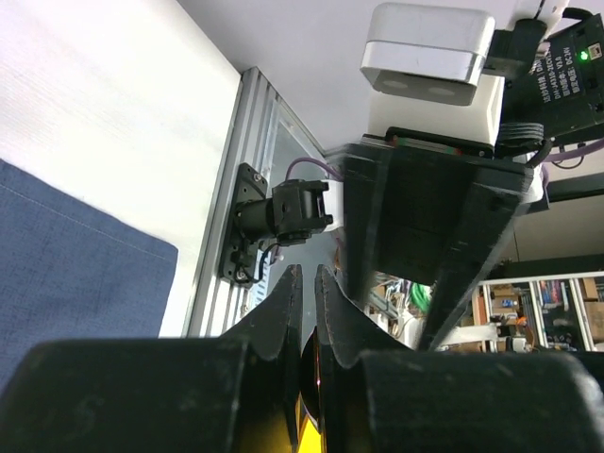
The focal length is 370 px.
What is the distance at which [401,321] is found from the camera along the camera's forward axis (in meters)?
1.154

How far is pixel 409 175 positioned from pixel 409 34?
66mm

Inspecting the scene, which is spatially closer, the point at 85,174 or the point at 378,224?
the point at 378,224

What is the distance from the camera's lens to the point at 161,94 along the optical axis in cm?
48.6

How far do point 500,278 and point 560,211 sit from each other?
85.2 cm

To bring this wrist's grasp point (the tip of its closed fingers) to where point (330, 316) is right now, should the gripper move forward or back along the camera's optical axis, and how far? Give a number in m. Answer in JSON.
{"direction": "back", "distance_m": 0.057}

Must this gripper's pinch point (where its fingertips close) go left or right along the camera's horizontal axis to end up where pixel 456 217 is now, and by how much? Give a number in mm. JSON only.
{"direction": "right", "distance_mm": 73}

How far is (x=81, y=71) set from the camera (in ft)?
1.282

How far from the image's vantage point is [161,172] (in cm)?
46.6

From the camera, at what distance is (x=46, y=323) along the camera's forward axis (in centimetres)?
32.1

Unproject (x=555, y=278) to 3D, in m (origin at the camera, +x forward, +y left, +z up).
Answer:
(3.479, -2.370, -0.493)

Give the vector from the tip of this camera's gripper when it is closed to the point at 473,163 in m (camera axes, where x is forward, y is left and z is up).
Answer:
(0.011, -0.072, 0.047)

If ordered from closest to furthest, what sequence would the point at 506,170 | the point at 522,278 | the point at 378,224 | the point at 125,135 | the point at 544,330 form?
the point at 506,170, the point at 378,224, the point at 125,135, the point at 544,330, the point at 522,278

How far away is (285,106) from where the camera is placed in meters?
0.776

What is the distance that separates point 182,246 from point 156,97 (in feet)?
0.647

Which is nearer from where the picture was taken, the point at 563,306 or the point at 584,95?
the point at 584,95

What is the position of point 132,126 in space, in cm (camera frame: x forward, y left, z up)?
(43.8, 20.8, 12.0)

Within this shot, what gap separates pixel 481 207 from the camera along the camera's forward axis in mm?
160

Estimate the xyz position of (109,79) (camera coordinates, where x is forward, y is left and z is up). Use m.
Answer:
(0.418, 0.227, 0.169)

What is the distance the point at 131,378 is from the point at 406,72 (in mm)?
130

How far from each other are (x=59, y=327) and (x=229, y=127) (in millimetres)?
398

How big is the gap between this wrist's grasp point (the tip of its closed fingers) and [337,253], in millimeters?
745

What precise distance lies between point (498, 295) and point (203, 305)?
379.5 centimetres

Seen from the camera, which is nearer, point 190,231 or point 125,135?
point 125,135

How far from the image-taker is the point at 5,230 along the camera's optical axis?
306 millimetres

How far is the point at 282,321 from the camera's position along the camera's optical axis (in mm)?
89

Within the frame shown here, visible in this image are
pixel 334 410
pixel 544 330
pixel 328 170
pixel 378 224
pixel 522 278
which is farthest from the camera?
pixel 522 278
